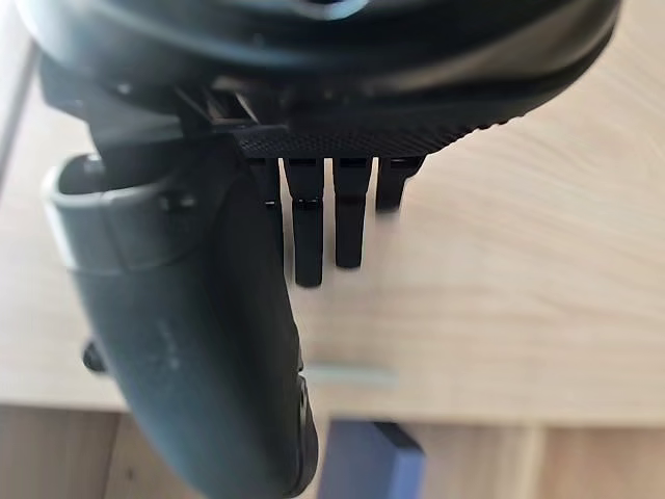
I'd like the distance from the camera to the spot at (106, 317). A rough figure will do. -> Its depth is about 5 centimeters.
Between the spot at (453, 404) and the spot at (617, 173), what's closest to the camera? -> The spot at (453, 404) is closer to the camera.
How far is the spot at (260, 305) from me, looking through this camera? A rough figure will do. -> It's roughly 6 centimeters from the lens.
